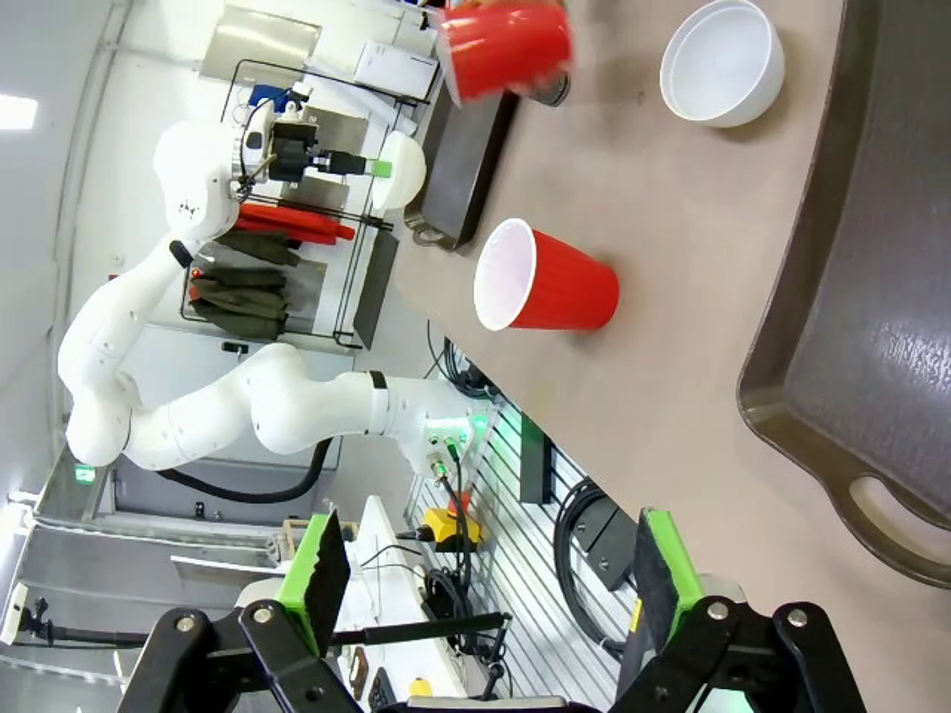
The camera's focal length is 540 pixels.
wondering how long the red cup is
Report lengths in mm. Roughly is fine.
130

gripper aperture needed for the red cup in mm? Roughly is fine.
81

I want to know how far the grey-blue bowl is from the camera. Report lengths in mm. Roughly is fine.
371

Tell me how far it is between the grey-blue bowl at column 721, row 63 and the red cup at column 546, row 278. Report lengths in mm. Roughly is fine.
242

